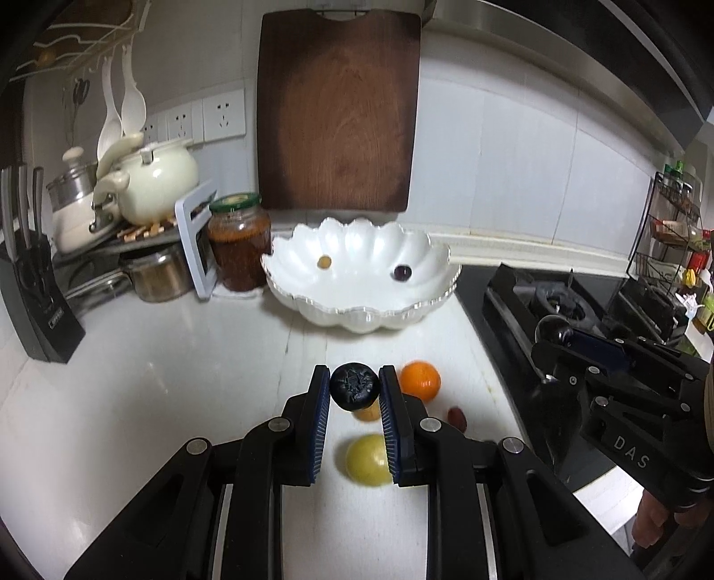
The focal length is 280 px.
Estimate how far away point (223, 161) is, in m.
0.43
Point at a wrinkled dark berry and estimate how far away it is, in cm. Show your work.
Location: (354, 386)
Endpoints: (336, 368), (372, 405)
Span in pixels = sqrt((372 - 336)^2 + (405 - 368)^2) = 52 px
Real span: about 2.2 cm
Distance = focal length * real span / span in pixels = 280 * 2.2 / 52 = 11.8 cm
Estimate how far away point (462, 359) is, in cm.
32.1
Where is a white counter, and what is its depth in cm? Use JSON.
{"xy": [155, 378], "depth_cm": 27.3}
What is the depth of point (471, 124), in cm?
40.4
